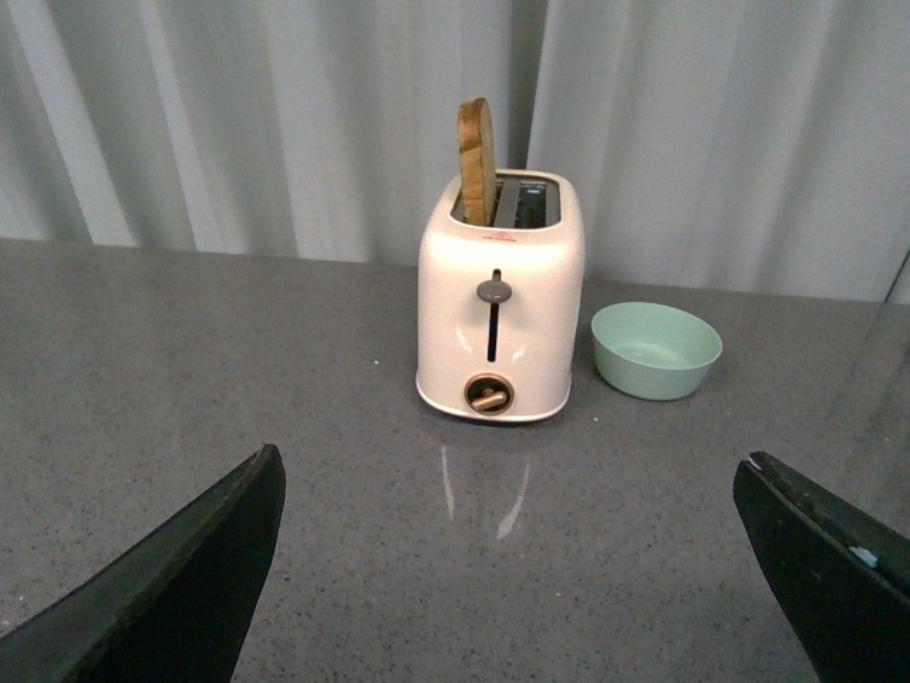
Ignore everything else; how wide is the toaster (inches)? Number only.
4.7

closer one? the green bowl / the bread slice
bread slice

